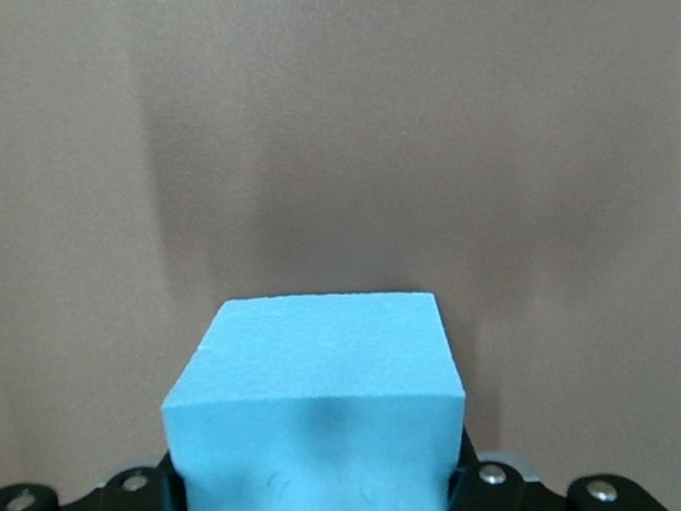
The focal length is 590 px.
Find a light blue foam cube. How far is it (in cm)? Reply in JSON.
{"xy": [311, 412], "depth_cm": 11.0}
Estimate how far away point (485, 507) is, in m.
0.102
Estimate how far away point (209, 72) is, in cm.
16.0
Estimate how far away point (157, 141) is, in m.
0.164
